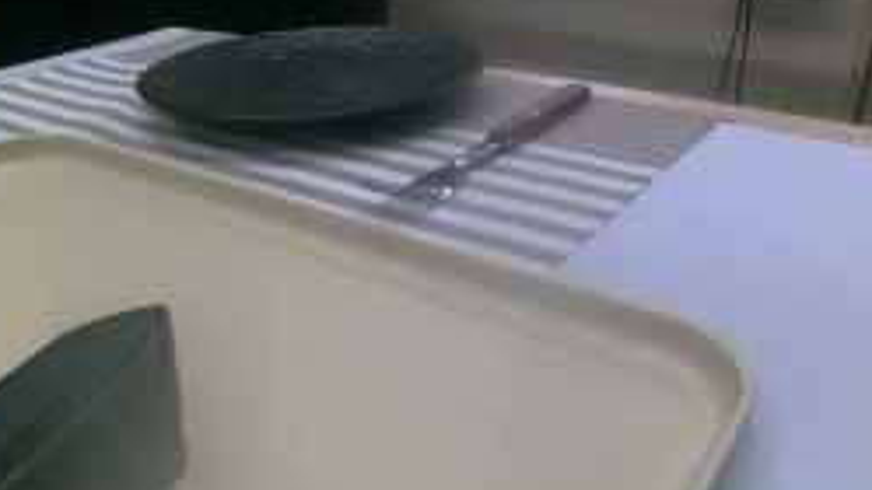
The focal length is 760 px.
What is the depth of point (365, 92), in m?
0.465
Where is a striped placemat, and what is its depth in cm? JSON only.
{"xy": [537, 201], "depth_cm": 33.9}
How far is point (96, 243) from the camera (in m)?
0.305
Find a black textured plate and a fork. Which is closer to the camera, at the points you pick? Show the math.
Black textured plate: at (330, 75), depth: about 49.5 cm
Fork: at (428, 187), depth: about 35.3 cm
Comparison: 35.3 < 49.5
Closer: fork
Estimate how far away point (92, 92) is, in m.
0.497
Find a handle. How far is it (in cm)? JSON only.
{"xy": [569, 99], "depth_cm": 43.6}
